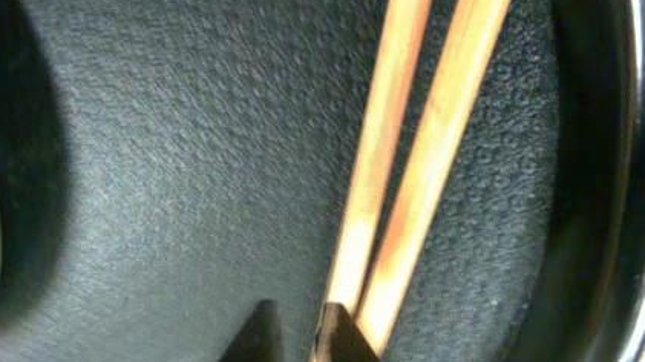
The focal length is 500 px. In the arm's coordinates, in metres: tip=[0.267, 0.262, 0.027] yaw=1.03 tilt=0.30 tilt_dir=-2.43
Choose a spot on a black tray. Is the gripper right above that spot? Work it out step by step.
Black tray: at (146, 3)
Going straight down, the gripper lands at: (334, 240)
Offset right in the image ≈ -0.049 m
Offset up in the image ≈ 0.057 m
Image right, in the arm's axes = (cos(yaw), sin(yaw)) = (cos(1.03), sin(1.03)) = (0.515, 0.857)
Image up, in the arm's axes = (-sin(yaw), cos(yaw)) = (-0.857, 0.515)
Move = offset right × image right + offset up × image up = -0.049 × (0.515, 0.857) + 0.057 × (-0.857, 0.515) = (-0.074, -0.013) m
Goal = tip + move = (0.267, 0.262) + (-0.074, -0.013) = (0.193, 0.249) m
Distance to move = √((-0.074)² + (-0.013)²) = 0.075 m
Lined up (within 0.02 m)? 0.075 ≥ 0.02, so no
